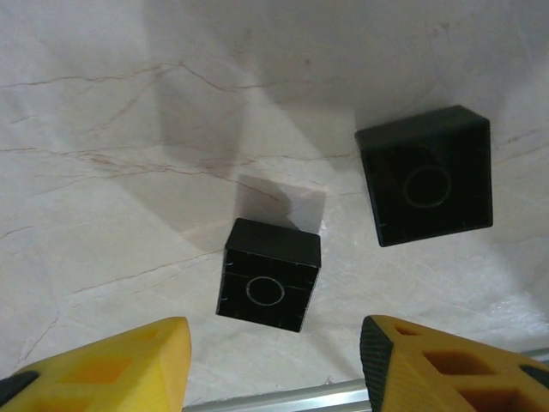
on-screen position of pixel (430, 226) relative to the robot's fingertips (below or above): above
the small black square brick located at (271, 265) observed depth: 112 millimetres
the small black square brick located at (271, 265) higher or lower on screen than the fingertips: higher
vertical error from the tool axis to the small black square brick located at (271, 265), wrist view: 6 millimetres up
